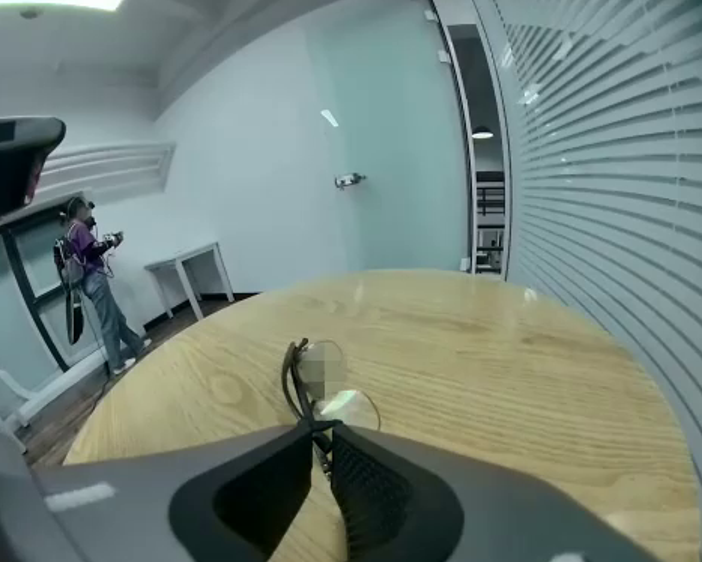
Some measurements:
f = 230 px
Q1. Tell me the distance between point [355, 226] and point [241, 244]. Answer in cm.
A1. Approximately 124.6cm

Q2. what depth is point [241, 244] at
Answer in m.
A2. Approximately 2.189m

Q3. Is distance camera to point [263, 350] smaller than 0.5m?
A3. Yes

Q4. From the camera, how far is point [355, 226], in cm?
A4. Approximately 172.1cm

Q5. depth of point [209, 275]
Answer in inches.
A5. Approximately 99.5in

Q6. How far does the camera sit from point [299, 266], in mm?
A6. Approximately 2052mm

